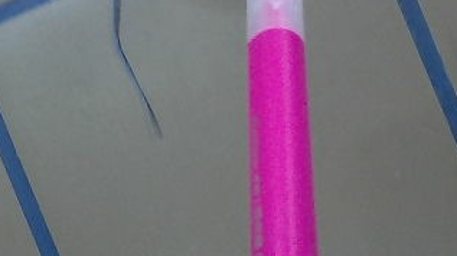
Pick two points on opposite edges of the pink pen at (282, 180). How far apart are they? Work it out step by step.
True size ≈ 1.5 cm
Edge pixels: (251, 182), (313, 180)
Apparent size = √((313 − 251)² + (182 − 180)²) = 62 px
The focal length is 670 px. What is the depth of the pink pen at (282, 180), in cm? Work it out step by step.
Depth = focal length × true size ÷ apparent size = 670 × 1.5 ÷ 62 = 16.2 cm
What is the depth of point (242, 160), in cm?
37.3
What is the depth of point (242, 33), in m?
0.371
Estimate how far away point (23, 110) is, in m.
0.382
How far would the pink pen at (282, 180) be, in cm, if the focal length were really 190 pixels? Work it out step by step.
Depth = focal length × true size ÷ apparent size = 190 × 1.5 ÷ 62 = 4.6 cm
